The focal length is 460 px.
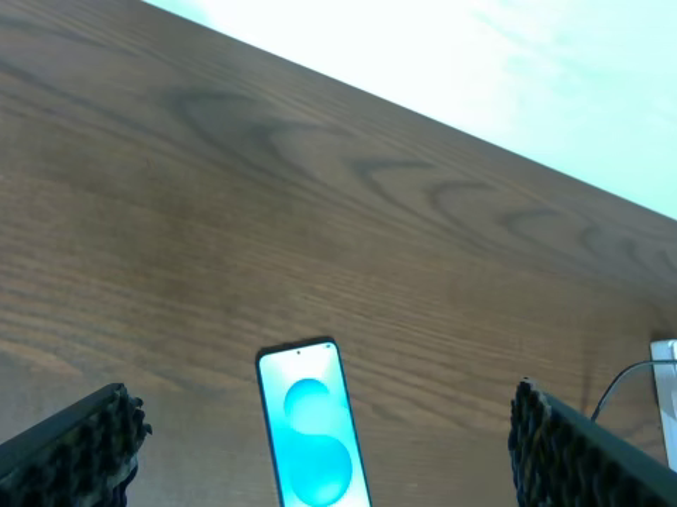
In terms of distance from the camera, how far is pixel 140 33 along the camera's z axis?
0.432 metres

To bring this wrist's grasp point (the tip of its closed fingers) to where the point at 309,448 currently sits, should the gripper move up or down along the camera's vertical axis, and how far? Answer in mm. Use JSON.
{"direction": "down", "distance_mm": 127}

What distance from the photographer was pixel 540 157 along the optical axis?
61.0 centimetres

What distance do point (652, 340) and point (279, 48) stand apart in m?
0.596

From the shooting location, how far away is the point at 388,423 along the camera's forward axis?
419mm

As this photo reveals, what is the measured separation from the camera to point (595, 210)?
2.105ft

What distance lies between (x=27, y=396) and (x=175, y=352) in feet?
0.335

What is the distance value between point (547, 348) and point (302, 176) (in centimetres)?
34.0

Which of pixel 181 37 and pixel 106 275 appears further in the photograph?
pixel 181 37

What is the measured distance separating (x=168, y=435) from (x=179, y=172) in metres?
0.221

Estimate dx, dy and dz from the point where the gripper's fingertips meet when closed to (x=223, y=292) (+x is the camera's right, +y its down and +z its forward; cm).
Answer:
(-9.6, -0.1, 29.7)

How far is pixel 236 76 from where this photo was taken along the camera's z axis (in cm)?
46.1

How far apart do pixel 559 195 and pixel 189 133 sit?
1.568 ft

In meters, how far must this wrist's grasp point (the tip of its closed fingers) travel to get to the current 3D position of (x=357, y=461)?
0.328

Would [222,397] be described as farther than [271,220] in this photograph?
No

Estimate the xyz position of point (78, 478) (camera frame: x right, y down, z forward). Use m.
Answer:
(-0.045, 0.039, 0.078)

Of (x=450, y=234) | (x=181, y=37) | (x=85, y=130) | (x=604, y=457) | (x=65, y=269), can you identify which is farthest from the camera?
(x=450, y=234)

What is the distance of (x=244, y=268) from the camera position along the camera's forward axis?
0.406 metres

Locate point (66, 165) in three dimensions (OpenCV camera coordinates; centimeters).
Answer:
(-22.2, -7.2, 36.9)

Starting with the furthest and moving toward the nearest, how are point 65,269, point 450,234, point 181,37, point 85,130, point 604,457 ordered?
point 450,234, point 181,37, point 85,130, point 65,269, point 604,457

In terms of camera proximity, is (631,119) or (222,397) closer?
(222,397)

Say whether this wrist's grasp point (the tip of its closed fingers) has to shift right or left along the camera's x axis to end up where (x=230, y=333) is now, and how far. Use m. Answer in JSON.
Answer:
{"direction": "left", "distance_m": 0.088}

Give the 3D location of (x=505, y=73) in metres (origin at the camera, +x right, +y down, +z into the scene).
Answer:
(0.176, -0.190, 0.485)

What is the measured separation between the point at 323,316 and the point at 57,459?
0.356 metres

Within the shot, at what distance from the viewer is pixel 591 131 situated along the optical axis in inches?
21.77

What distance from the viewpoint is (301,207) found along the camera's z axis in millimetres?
448

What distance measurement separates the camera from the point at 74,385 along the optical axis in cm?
32.6
